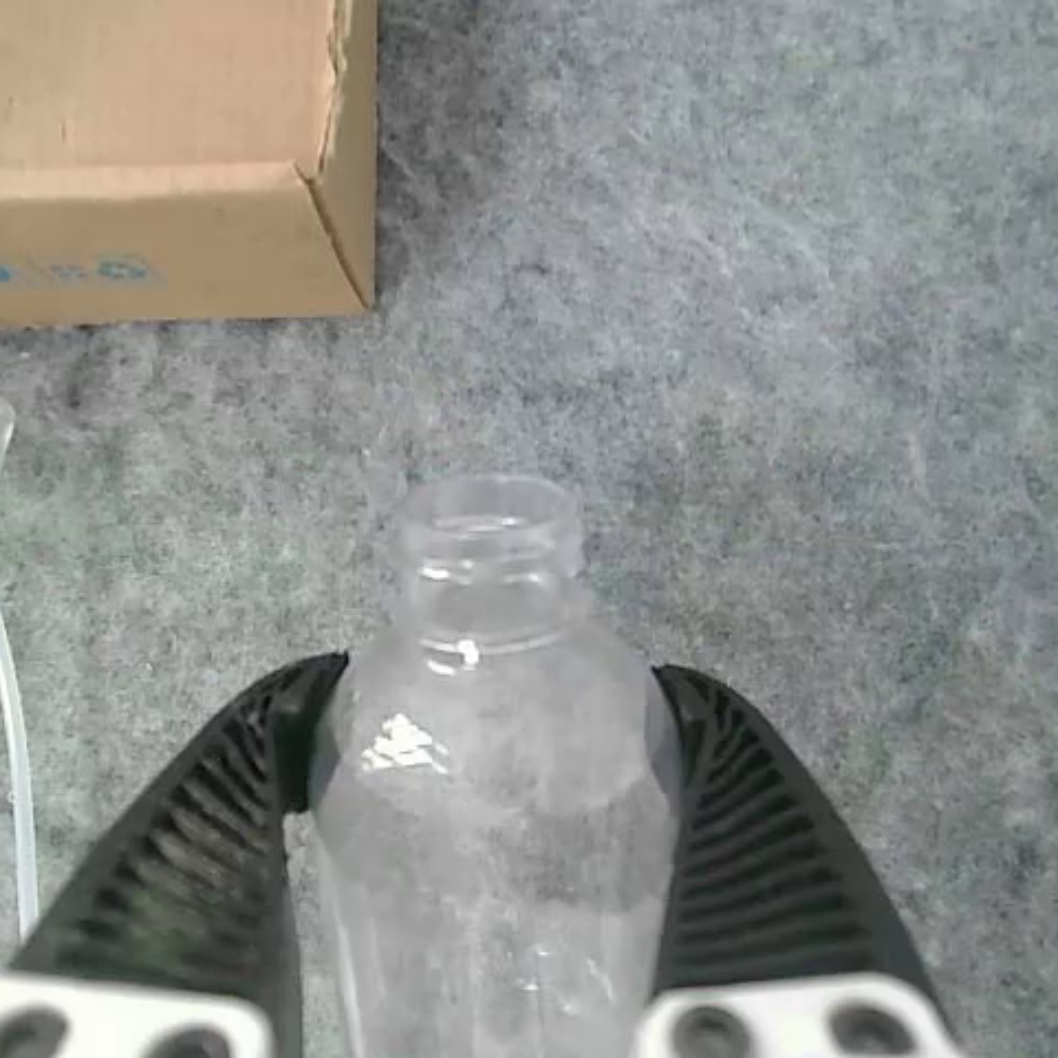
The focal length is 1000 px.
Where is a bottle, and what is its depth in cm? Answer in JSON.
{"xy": [499, 759], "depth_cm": 12.0}
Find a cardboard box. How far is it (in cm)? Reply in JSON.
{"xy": [164, 210], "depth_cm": 14.4}
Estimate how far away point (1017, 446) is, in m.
0.183
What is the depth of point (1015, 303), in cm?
18.6
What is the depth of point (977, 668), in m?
0.179
